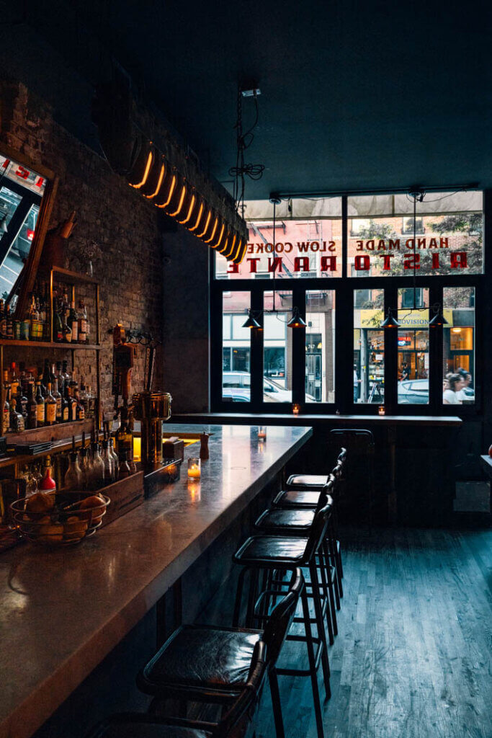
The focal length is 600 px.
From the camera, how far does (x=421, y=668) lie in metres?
3.14

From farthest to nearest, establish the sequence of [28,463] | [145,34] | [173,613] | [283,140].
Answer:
[283,140], [28,463], [145,34], [173,613]

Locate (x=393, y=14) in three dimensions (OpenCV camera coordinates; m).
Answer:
(0.78, -1.88, 3.17)

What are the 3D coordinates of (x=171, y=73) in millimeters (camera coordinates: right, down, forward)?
(-475, -1872, 3801)

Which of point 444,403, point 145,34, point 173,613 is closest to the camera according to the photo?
point 173,613

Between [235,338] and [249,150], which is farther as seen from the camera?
[235,338]

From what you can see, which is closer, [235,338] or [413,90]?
[413,90]

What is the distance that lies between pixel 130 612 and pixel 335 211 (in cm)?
629

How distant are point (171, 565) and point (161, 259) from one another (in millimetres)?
5851

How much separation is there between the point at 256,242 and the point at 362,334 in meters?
1.71

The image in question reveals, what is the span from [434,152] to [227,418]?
3379mm

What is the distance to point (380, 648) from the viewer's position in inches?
134

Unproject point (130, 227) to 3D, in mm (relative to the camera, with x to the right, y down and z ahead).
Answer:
(-1200, -1464, 6195)

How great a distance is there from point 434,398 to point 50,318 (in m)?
4.37

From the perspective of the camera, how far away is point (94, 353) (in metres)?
5.32

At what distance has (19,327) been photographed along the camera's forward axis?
156 inches

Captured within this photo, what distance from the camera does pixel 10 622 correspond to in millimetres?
1265

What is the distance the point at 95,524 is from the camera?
5.79 feet

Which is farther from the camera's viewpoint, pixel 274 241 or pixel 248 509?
pixel 274 241

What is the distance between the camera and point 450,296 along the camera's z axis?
6762mm

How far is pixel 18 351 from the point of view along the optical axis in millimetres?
4238

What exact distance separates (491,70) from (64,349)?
11.9ft

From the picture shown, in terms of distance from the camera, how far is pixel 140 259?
649cm
